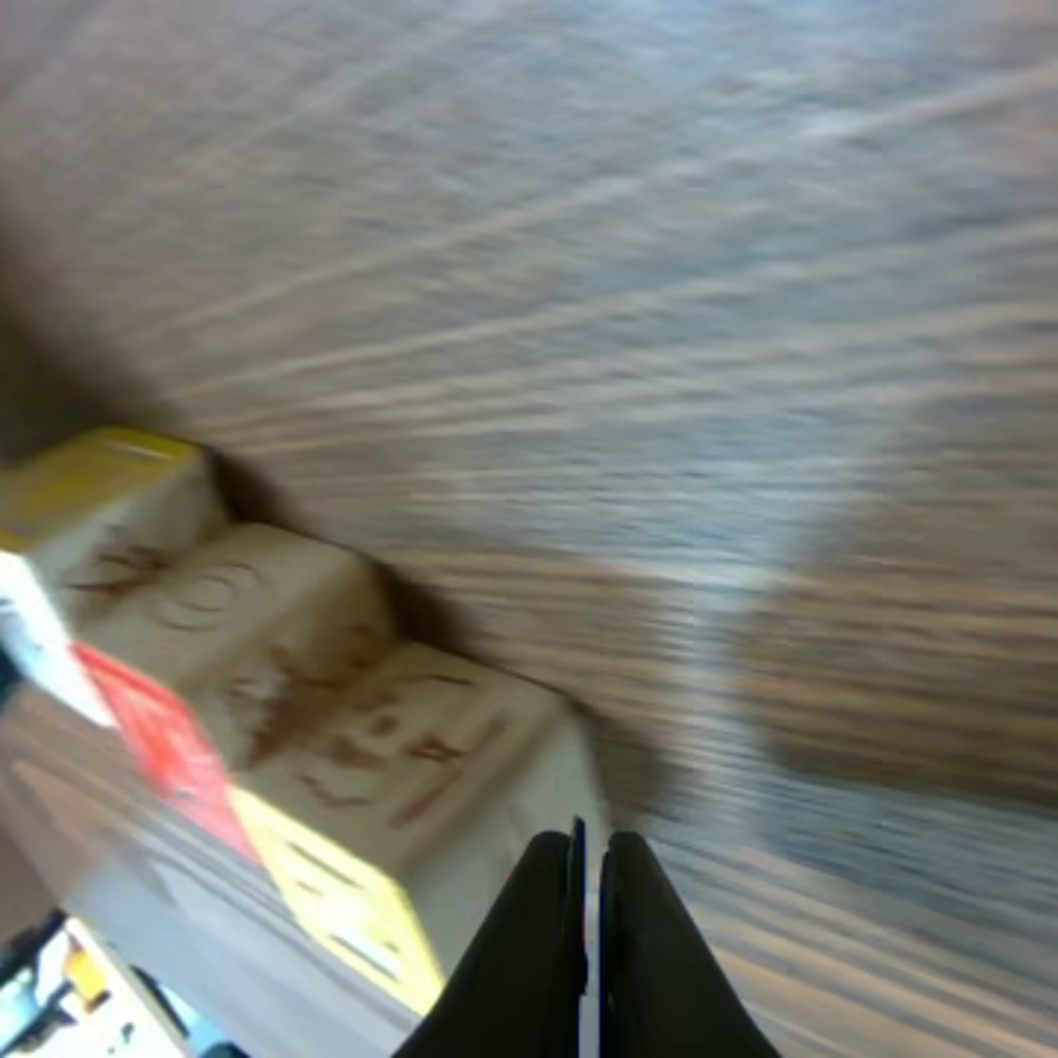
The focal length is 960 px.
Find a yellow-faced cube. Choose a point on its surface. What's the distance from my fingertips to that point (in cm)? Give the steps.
Where the fingertips would meet: pixel (588, 876), depth ≈ 9.5 cm
Yellow-faced cube: pixel (80, 524), depth ≈ 12.3 cm
Ahead = object depth − fingertip depth = 12.3 − 9.5 = 2.8 cm
Right of the fingertips ≈ -6.6 cm
Down from the fingertips ≈ -3.5 cm
Straight-line distance = √(ahead² + right² + down²) = √(2.8² + (-6.6)² + (-3.5)²) = 8.0 cm
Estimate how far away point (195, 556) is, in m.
0.131
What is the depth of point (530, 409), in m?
0.090
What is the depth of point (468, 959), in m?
0.067
